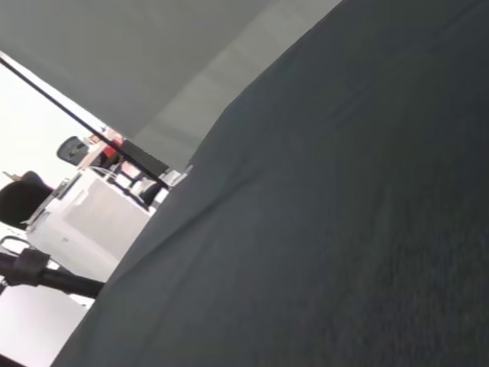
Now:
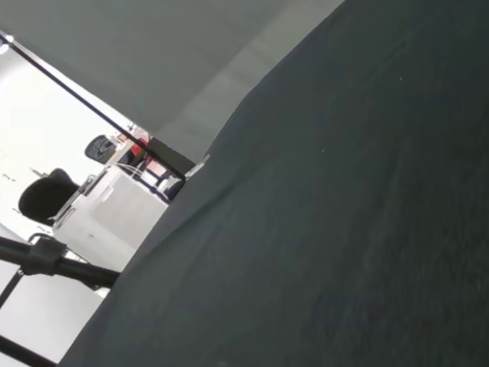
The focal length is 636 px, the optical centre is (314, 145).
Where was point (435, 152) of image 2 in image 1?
[421, 182]
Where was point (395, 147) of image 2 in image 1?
[383, 175]
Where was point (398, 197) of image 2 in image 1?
[388, 225]
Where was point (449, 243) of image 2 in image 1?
[438, 274]
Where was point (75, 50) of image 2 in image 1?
[50, 53]
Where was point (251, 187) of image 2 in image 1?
[239, 203]
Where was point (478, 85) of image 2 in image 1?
[460, 119]
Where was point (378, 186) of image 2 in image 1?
[368, 213]
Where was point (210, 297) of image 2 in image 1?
[204, 314]
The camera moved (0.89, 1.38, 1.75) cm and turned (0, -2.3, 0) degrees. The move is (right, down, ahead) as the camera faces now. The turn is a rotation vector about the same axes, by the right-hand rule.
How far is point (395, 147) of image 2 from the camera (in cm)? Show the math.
Same point in image 1: (383, 175)
Lens distortion: small
Corrected for the turn = (383, 175) rotated by (0, 2.3, 0) degrees = (409, 175)
Shift in y = 175 - 147 = 28 px
Pixels from centre = 175 - 145 = 30 px
Depth = (focal length * move down - pixels from centre * move ahead) / shift = (636 * 1.38 - 30 * 1.75) / 28 = (877.68 - 52.5) / 28 = 825.18 / 28 = 29.5 cm
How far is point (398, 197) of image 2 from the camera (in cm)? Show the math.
Same point in image 1: (388, 225)
Lens distortion: small
Corrected for the turn = (388, 225) rotated by (0, 2.3, 0) degrees = (414, 225)
Shift in y = 225 - 197 = 28 px
Pixels from centre = 225 - 145 = 80 px
Depth = (focal length * move down - pixels from centre * move ahead) / shift = (636 * 1.38 - 80 * 1.75) / 28 = (877.68 - 140) / 28 = 737.68 / 28 = 26.3 cm
